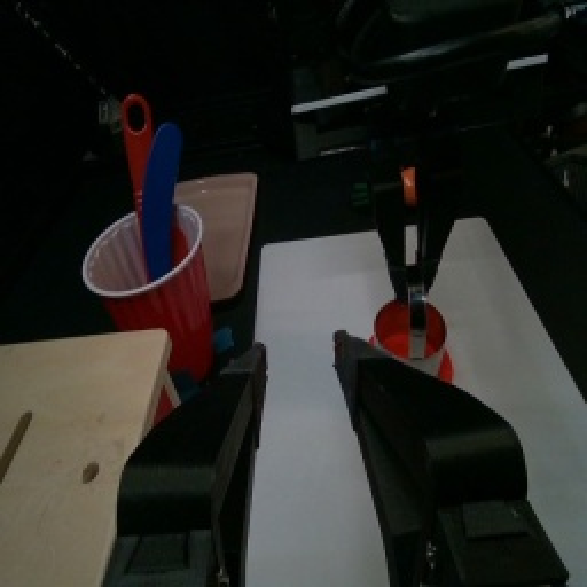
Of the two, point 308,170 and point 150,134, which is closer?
point 150,134

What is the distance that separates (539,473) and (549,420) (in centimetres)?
3.7

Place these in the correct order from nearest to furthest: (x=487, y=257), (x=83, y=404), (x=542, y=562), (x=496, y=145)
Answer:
1. (x=542, y=562)
2. (x=83, y=404)
3. (x=487, y=257)
4. (x=496, y=145)

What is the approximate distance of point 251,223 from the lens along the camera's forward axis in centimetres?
45.8

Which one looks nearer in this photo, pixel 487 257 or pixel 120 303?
pixel 120 303

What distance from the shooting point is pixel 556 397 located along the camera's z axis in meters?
0.28

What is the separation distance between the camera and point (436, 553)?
0.07m

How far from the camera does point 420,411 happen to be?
0.274ft

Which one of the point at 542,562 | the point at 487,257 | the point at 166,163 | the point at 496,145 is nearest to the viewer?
the point at 542,562

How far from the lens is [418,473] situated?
3.06 inches

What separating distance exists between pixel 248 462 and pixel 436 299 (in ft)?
0.95

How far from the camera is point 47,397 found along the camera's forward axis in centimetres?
20.1

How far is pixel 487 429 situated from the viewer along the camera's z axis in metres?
0.07

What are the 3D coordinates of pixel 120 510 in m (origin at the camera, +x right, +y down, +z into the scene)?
(-0.034, 0.031, 0.069)

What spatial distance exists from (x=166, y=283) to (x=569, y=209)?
44.6cm

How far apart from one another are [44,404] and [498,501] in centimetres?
22.2

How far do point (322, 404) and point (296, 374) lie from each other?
34 millimetres

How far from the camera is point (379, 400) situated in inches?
3.89

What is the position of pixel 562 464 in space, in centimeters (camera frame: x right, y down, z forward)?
(19.1, 9.0, 25.1)

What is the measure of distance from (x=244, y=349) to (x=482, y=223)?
11.61 inches

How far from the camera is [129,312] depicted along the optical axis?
0.839ft

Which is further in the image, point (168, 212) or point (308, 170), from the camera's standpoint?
point (308, 170)

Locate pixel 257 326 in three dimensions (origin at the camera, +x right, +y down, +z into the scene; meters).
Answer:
(-0.037, 0.025, 0.365)
